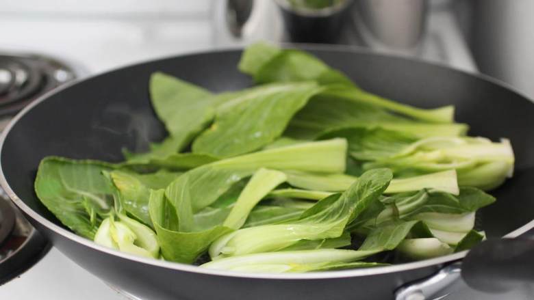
(1) Tell me the distance from the camera to the green leaf near <318, 70>. Give it in centimeters.
Solution: 52.7 centimetres
